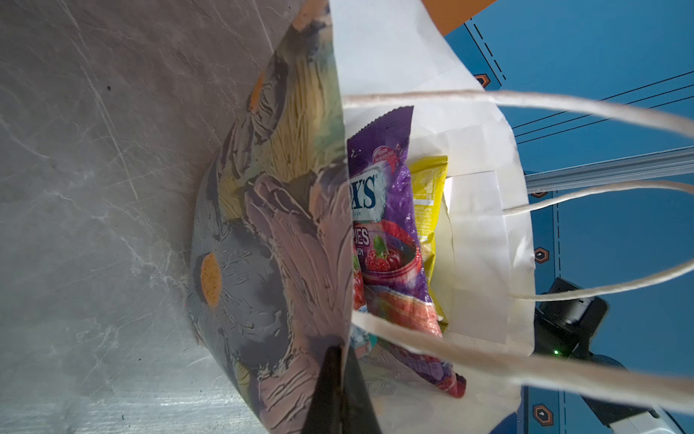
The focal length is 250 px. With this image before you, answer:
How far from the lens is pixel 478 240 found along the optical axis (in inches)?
8.89

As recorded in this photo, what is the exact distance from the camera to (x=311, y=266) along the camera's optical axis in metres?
0.097

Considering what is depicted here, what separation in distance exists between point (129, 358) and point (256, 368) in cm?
18.9

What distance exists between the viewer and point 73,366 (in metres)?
0.208

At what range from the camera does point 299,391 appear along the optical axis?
0.107m

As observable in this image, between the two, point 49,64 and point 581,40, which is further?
point 581,40

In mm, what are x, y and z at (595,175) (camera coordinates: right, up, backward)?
(695, 108, -721)

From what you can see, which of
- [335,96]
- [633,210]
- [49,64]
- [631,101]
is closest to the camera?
[335,96]

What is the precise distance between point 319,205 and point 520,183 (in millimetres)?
230

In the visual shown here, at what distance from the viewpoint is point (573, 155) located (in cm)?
69.6

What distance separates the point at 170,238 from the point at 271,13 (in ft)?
1.022

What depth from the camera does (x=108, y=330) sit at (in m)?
0.223

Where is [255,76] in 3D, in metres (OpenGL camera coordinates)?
(-0.120, 0.172, -0.329)

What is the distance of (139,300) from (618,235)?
105.2 cm

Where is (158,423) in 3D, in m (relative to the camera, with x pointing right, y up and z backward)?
(-0.182, -0.187, -0.242)

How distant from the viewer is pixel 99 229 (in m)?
0.223

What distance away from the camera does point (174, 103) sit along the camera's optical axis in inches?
10.56

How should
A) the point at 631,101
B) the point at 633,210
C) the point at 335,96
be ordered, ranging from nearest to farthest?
the point at 335,96
the point at 631,101
the point at 633,210

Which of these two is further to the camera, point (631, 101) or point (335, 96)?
point (631, 101)

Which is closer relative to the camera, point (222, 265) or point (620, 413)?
point (222, 265)

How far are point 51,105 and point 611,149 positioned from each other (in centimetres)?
102.1

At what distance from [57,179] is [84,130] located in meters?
0.046

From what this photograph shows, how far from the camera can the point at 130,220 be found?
238 millimetres
